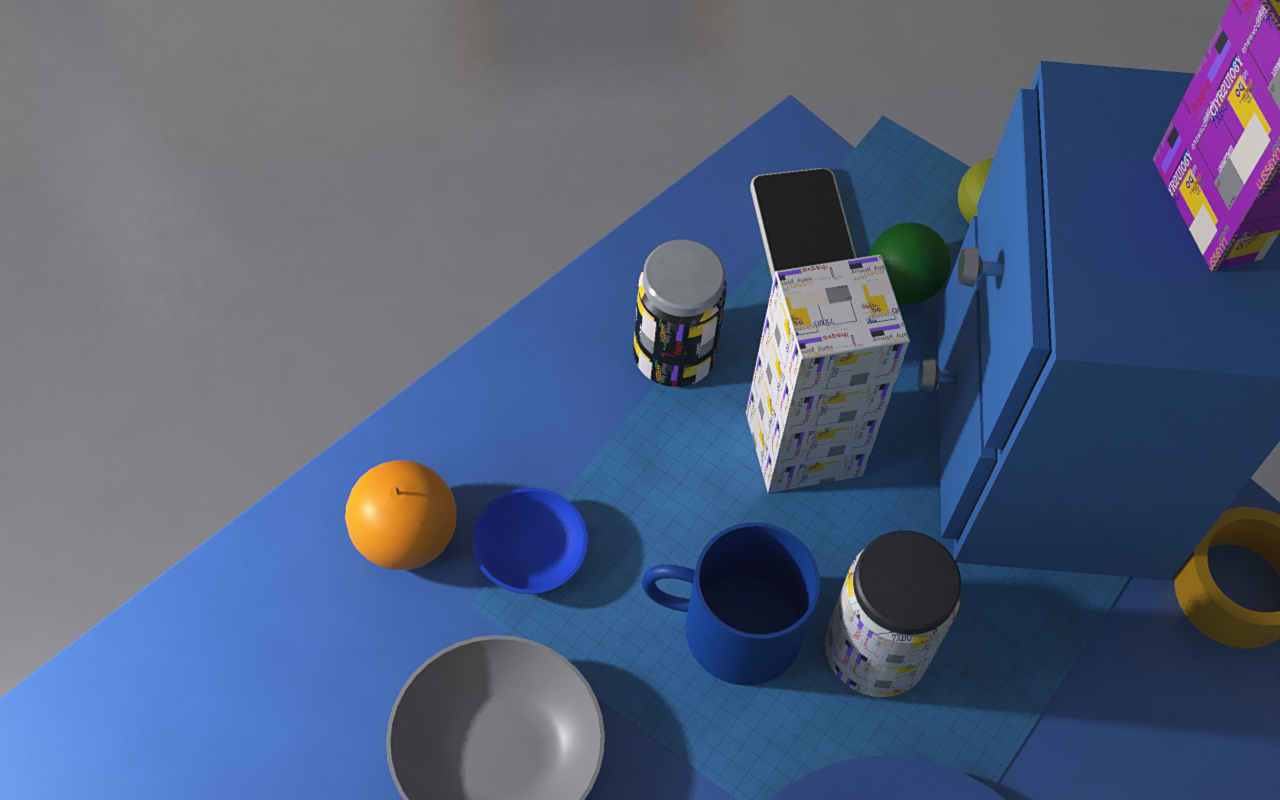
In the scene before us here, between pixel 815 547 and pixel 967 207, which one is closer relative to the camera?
pixel 815 547

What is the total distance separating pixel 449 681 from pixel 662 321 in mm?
310

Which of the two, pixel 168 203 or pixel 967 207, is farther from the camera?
pixel 168 203

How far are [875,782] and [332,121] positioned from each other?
1392 mm

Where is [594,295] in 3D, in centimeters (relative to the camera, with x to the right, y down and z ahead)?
(-3.8, -8.6, 147.3)

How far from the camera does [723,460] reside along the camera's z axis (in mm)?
1404

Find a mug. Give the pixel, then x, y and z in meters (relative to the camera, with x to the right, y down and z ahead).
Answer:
[747, 598], at (0.081, 0.150, 1.345)

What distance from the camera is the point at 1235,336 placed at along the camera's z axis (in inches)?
43.64

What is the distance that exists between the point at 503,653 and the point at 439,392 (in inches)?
9.34

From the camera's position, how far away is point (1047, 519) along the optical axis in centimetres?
129.3

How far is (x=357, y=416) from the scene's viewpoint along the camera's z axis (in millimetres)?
2157

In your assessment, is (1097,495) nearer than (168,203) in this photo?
Yes

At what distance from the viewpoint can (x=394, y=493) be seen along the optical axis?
51.01 inches

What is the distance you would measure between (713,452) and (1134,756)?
0.388m

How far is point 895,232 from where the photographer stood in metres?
1.441

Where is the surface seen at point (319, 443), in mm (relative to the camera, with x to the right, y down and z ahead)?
(-384, 52, 2137)

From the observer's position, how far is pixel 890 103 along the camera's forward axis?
2.421m

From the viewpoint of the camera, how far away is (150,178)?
2309mm
